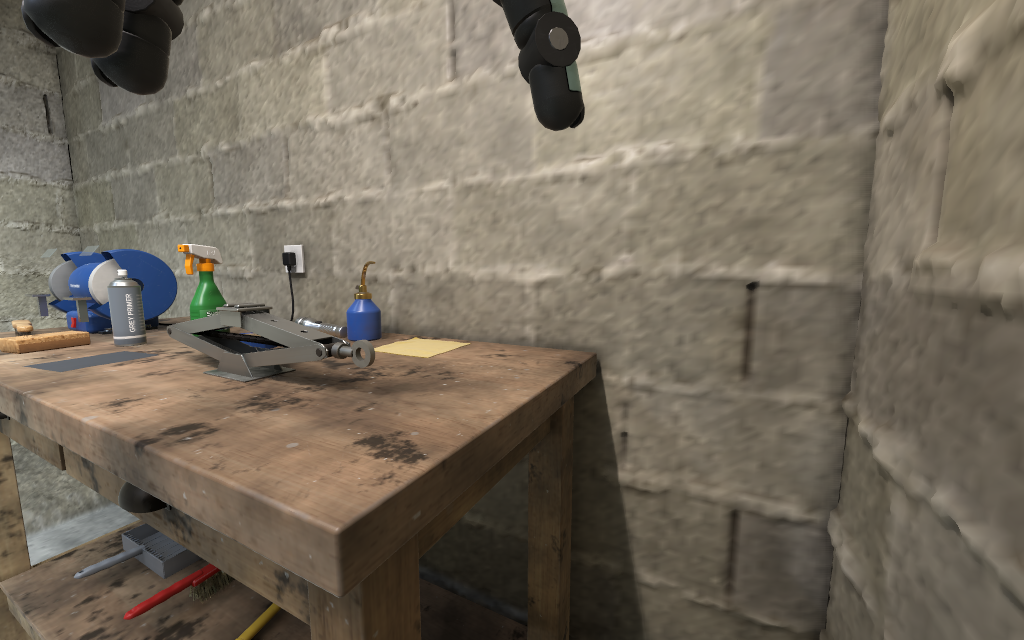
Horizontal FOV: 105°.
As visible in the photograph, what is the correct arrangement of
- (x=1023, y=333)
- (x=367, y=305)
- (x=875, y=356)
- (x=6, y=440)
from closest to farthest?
(x=1023, y=333), (x=875, y=356), (x=367, y=305), (x=6, y=440)

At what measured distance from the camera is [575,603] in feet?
2.92

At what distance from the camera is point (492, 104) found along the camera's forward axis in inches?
33.50

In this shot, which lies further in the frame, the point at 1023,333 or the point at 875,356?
the point at 875,356

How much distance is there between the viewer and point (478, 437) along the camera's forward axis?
0.40 metres

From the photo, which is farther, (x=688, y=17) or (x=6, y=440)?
(x=6, y=440)

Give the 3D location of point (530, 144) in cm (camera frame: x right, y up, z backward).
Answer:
(3.9, 36.9, -82.2)

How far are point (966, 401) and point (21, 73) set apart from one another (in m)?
3.17

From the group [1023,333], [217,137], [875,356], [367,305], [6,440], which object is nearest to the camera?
[1023,333]

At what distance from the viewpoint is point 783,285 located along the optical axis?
64.5cm

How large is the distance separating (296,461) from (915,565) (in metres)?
0.62

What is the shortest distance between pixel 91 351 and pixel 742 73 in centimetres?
133.4

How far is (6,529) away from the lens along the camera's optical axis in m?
1.02

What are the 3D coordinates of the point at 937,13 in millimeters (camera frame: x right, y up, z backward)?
(466, 335, -428)

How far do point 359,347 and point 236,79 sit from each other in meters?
1.27

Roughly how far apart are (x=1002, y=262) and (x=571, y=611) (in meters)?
0.96

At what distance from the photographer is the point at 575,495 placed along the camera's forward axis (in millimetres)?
860

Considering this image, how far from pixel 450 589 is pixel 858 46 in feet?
4.59

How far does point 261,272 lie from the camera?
128.9 cm

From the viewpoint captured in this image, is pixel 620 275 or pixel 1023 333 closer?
pixel 1023 333

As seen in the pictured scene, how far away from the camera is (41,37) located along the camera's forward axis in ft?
0.42

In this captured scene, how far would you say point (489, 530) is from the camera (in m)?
0.98

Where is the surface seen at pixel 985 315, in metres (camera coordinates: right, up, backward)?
(0.393, 0.004, -0.325)
